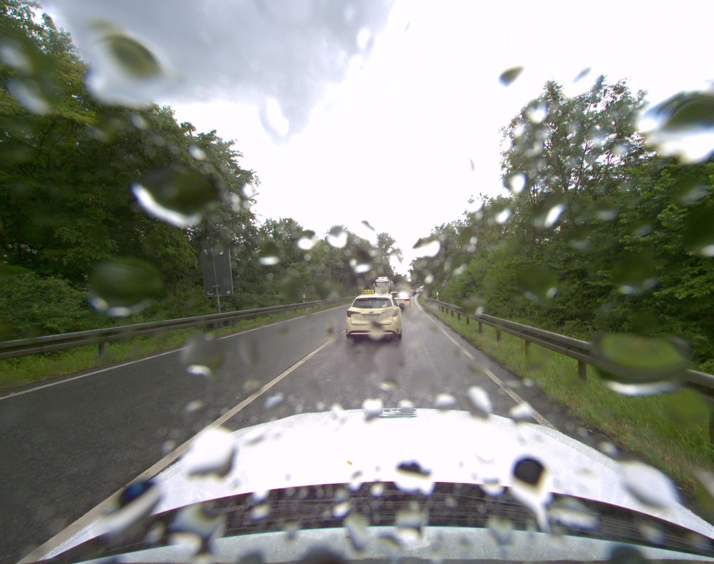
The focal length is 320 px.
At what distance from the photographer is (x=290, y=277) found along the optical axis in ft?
98.8

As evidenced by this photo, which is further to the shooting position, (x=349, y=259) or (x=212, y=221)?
(x=349, y=259)

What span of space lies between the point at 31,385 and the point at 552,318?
14369 millimetres

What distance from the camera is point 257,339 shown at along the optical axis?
1074 centimetres

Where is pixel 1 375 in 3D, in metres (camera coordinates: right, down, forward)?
(-7.06, 1.85, 7.05)

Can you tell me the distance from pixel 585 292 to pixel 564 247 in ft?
6.17

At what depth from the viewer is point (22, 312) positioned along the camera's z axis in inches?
337

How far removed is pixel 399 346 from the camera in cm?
887

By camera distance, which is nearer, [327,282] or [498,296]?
[498,296]

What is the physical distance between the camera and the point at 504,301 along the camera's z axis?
647 inches

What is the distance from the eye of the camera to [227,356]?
801 cm

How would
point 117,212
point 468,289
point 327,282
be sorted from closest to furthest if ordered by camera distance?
point 117,212, point 468,289, point 327,282

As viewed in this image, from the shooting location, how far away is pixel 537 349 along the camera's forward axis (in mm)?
6958

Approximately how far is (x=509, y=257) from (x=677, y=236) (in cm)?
1283

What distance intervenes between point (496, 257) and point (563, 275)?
9.81 metres

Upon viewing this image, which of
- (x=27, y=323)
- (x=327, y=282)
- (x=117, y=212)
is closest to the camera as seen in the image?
(x=27, y=323)

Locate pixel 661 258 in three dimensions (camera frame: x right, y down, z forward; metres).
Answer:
(7.08, -0.53, 6.75)

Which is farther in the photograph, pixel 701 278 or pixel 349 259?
pixel 349 259

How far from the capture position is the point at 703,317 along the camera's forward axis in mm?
6130

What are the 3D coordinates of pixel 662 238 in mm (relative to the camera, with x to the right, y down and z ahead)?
(7375, -1040, 7022)

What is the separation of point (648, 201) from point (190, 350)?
502 inches

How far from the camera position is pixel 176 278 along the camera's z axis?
16.4 metres

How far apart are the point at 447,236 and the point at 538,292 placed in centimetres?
3971
